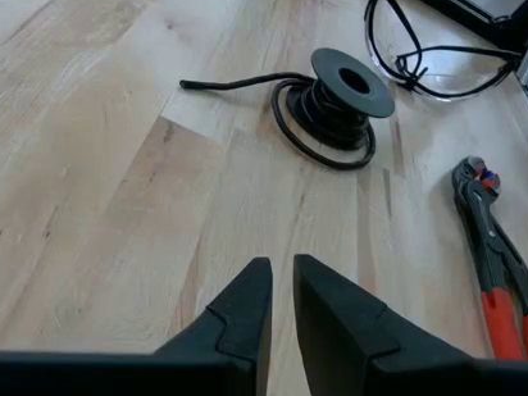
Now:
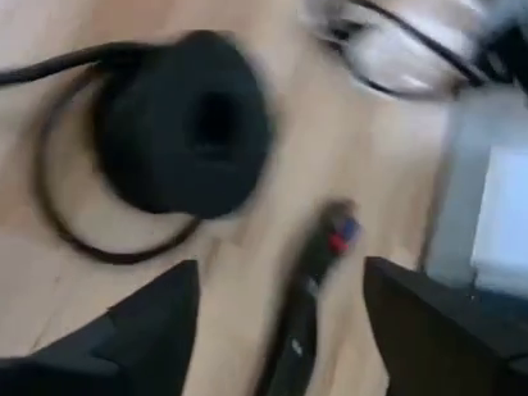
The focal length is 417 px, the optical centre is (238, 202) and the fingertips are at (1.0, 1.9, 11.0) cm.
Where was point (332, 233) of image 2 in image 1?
[473, 172]
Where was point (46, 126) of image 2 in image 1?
[276, 99]
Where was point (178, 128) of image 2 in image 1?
[335, 77]
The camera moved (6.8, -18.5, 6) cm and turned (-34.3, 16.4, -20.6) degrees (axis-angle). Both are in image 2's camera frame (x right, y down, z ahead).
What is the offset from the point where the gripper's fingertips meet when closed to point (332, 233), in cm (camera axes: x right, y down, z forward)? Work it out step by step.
Match in image 1: (473, 172)
Lens distortion: small
With the camera's turn undone = (473, 172) rotated by (34.3, -16.4, 20.6) degrees = (403, -20)
Parallax in y = -20 - 233 = -253 px
Pixels from centre = -20 - 202 = -222 px
Depth = (focal length * move down - pixels from centre * move ahead) / parallax = (417 * (-18.5) - (-222) * 6) / (-253) = (-7714.5 - (-1332)) / (-253) = -6382.5 / (-253) = 25.2 cm
Right of the camera = (x - centre x) * depth / focal length = (332 - 238) * 25.2 / 417 = 5.7 cm
Down from the camera = (y - centre y) * depth / focal length = (233 - 202) * 25.2 / 417 = 1.9 cm
From the fingertips = (right, down, depth) - fingertips = (5.7, 1.9, 25.2) - (1.0, 1.9, 11.0) = (4.7, 0.0, 14.2) cm
Would closing now pinch that exact spot? no
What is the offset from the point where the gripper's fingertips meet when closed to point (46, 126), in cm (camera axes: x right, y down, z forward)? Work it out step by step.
Match in image 1: (276, 99)
Lens distortion: small
With the camera's turn undone = (276, 99) rotated by (34.3, -16.4, 20.6) degrees = (253, -250)
Parallax in y = -250 - 126 = -376 px
Pixels from centre = -250 - 202 = -452 px
Depth = (focal length * move down - pixels from centre * move ahead) / parallax = (417 * (-18.5) - (-452) * 6) / (-376) = (-7714.5 - (-2712)) / (-376) = -5002.5 / (-376) = 13.3 cm
Right of the camera = (x - centre x) * depth / focal length = (46 - 238) * 13.3 / 417 = -6.1 cm
Down from the camera = (y - centre y) * depth / focal length = (126 - 202) * 13.3 / 417 = -2.4 cm
From the fingertips = (right, down, depth) - fingertips = (-6.1, -2.4, 13.3) - (1.0, 1.9, 11.0) = (-7.1, -4.3, 2.3) cm
Would closing now pinch that exact spot? no
